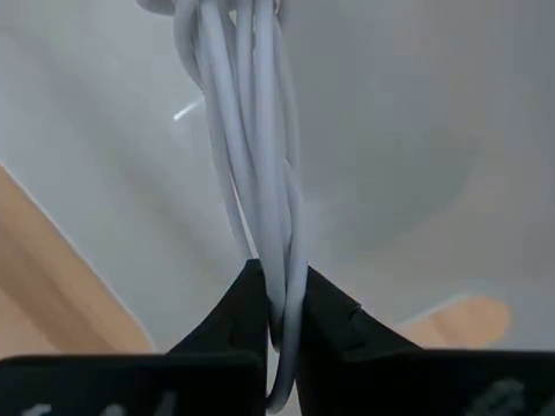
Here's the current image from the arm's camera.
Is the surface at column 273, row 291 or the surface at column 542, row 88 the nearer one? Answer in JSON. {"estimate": "surface at column 273, row 291"}
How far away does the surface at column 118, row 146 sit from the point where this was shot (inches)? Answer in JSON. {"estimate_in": 6.4}
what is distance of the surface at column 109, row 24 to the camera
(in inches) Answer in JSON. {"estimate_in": 5.8}
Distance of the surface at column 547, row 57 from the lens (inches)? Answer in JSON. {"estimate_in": 6.3}
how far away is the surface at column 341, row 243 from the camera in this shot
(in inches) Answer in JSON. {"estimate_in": 7.2}
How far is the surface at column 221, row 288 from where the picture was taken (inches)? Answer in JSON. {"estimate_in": 7.2}
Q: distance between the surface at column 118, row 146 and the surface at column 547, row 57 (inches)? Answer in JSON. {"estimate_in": 7.2}
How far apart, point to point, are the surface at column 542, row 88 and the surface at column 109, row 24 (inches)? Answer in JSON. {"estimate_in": 7.1}
